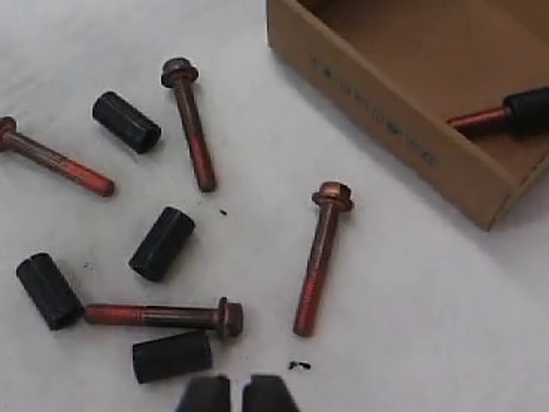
(1) Roughly how far is the spot at pixel (67, 173) from the spot at pixel (248, 373) in the actual scene? (Unit: cm) Answer in JSON.
Solution: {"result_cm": 26.9}
(2) Roughly how far is the spot at pixel (121, 175) from the spot at pixel (136, 357) in the actual scene? (Unit: cm) Answer in JSON.
Solution: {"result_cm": 9.5}
(3) Roughly how far is the spot at pixel (402, 102) from the spot at pixel (248, 211) in the actual scene? (Unit: cm) Answer in JSON.
Solution: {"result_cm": 8.8}
(4) 20 cm — is the spot at pixel (67, 173) closer than that to the camera? Answer in JSON.
Solution: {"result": false}
